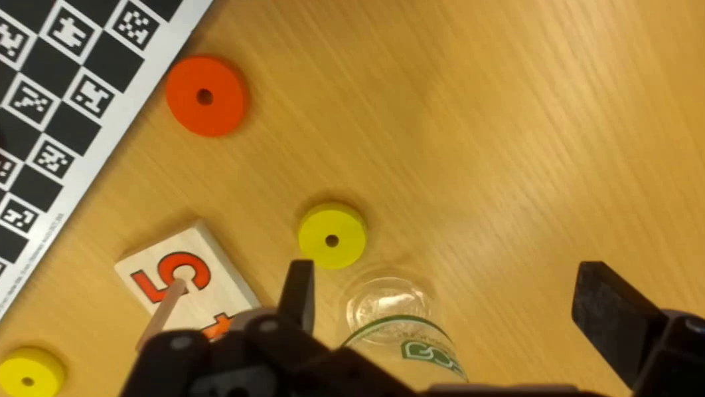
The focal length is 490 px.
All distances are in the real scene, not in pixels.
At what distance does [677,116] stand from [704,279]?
10.1cm

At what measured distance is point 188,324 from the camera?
275 mm

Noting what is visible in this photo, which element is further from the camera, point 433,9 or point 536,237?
point 536,237

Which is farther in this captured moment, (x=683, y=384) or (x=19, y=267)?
(x=19, y=267)

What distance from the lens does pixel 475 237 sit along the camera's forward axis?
264 millimetres

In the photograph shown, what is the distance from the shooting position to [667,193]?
251 mm

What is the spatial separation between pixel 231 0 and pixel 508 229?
0.18 meters

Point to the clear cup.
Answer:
[401, 348]

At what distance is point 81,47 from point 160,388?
7.16 inches

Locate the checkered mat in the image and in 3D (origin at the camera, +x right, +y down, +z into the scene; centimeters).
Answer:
(64,75), at (-13.0, -5.5, 22.2)

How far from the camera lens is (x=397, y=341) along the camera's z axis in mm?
212

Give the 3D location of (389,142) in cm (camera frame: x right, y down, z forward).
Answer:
(1.8, -2.8, 24.3)

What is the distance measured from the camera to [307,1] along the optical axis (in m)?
0.22

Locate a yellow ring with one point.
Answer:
(333, 224)

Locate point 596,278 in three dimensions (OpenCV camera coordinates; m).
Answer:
(0.073, 0.024, 0.144)

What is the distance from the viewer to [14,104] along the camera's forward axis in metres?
0.23

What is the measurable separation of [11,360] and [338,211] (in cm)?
21.9

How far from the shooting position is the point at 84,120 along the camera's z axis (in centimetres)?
23.1

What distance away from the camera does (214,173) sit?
251 millimetres
